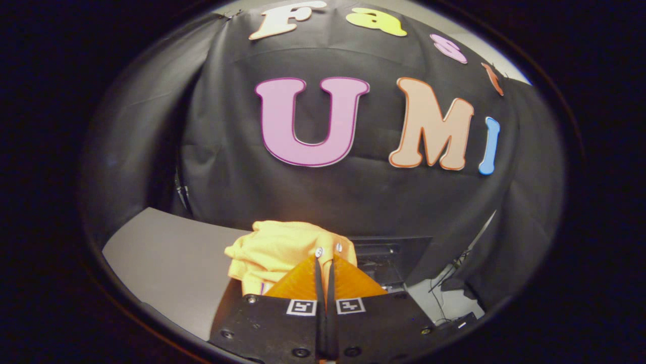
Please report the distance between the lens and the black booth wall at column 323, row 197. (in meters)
0.519 meters or so.
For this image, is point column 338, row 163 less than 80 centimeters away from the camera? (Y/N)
Y.
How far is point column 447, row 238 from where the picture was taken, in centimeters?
Somewhere near 59.4 centimeters.
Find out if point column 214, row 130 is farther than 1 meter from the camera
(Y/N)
N.
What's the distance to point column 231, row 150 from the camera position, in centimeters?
47.6 centimeters or so.
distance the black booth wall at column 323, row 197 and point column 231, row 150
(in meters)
About 0.356 meters apart.
